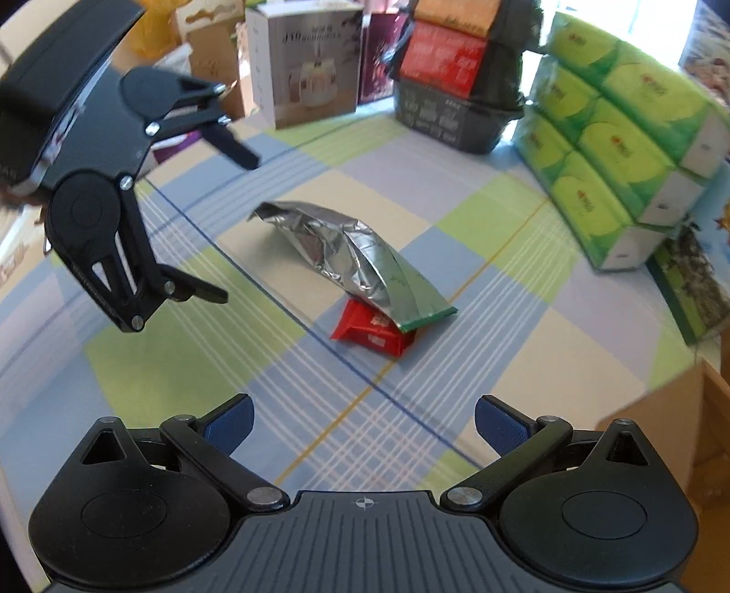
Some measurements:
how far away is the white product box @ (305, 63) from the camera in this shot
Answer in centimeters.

35.7 centimeters

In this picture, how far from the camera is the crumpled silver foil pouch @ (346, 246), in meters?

0.255 meters

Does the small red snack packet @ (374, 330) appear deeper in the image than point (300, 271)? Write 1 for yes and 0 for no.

0

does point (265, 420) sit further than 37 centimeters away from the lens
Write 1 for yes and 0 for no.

0

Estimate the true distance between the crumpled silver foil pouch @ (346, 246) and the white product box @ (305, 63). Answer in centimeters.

30.4 centimeters

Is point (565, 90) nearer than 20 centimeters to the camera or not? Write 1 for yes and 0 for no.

0

